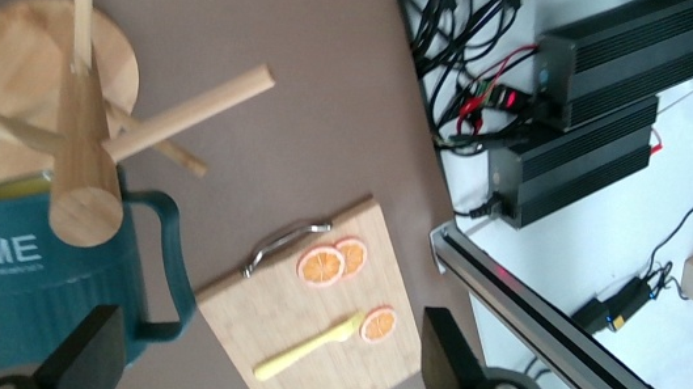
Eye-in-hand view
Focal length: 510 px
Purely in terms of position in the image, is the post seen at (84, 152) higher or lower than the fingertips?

Higher.

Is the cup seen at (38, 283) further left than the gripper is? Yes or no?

Yes.

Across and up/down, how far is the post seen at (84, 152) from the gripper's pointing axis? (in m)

Left: 0.073 meters and up: 0.057 meters.

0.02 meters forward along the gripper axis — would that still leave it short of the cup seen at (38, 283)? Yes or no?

Yes.

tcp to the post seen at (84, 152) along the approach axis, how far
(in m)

~0.032 meters.

